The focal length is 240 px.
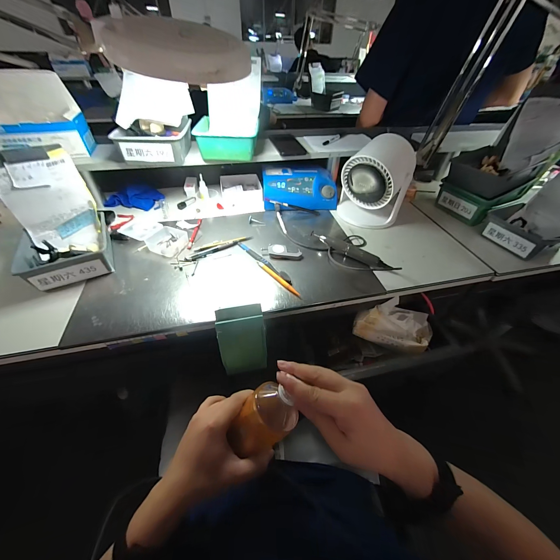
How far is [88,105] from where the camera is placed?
5.766ft

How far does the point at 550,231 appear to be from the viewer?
0.636 m

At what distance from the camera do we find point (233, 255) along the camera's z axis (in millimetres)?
581

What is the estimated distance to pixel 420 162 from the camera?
816 millimetres

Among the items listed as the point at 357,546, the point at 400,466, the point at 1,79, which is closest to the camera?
the point at 400,466

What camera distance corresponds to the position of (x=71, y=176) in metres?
0.527

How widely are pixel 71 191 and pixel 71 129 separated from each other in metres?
0.197

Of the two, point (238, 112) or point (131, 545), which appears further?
point (238, 112)

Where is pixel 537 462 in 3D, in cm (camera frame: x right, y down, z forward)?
(101.1, 71.4, 94.7)

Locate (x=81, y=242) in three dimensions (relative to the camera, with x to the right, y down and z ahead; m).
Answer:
(-0.452, -0.085, 0.551)

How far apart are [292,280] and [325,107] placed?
175.5cm

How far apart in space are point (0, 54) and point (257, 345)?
2.816m

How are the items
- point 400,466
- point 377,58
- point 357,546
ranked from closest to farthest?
point 400,466, point 357,546, point 377,58

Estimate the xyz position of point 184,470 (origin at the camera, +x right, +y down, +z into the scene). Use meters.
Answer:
(-0.110, 0.219, 0.278)

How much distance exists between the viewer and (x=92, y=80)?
5.503ft

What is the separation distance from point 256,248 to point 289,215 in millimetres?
185

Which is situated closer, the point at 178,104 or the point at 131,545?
the point at 131,545

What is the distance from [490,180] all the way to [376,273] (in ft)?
1.375

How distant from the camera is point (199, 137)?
598mm

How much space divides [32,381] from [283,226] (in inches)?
36.45

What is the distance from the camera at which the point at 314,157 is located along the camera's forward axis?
2.342ft

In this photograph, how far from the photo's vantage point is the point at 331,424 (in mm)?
261

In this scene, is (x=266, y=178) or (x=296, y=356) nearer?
(x=296, y=356)
